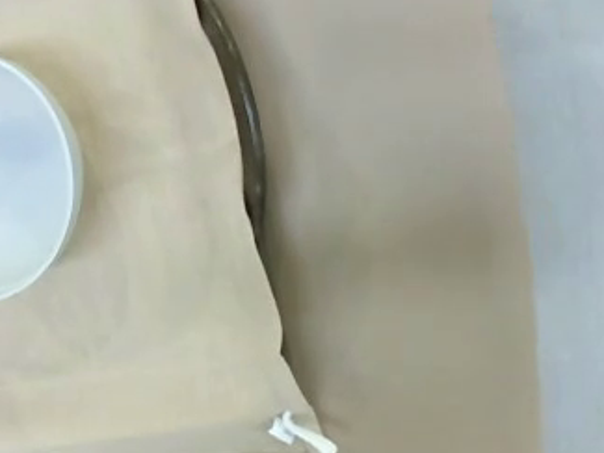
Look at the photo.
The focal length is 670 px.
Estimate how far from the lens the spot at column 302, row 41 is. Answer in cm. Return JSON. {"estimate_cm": 30.7}
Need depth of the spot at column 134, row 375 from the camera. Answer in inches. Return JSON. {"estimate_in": 13.0}
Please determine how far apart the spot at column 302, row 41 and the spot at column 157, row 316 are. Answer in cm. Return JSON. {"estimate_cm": 15.1}
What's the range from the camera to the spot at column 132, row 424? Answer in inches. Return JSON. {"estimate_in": 12.8}
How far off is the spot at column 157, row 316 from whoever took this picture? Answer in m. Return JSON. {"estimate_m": 0.330}
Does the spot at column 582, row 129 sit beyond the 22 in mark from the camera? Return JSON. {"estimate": true}
